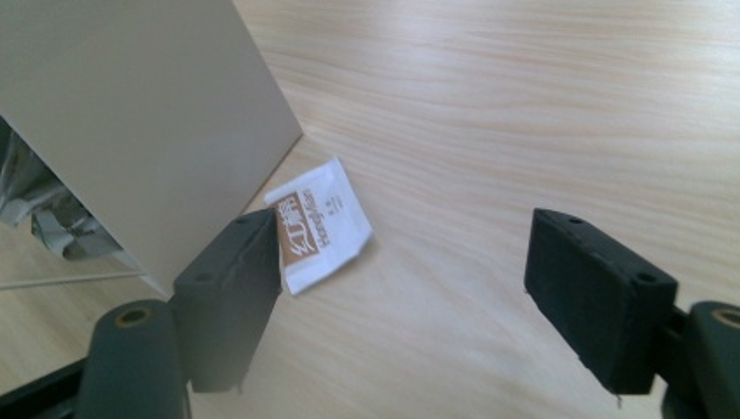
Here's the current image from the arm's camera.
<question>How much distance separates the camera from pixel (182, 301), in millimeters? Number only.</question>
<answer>66</answer>
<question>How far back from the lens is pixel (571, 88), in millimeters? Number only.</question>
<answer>219</answer>
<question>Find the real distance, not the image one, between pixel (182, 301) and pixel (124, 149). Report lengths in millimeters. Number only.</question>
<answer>117</answer>
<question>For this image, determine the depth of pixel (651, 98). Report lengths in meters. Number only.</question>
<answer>0.201</answer>
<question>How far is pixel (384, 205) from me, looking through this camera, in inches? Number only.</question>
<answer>8.1</answer>
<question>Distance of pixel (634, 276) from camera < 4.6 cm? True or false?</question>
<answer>false</answer>
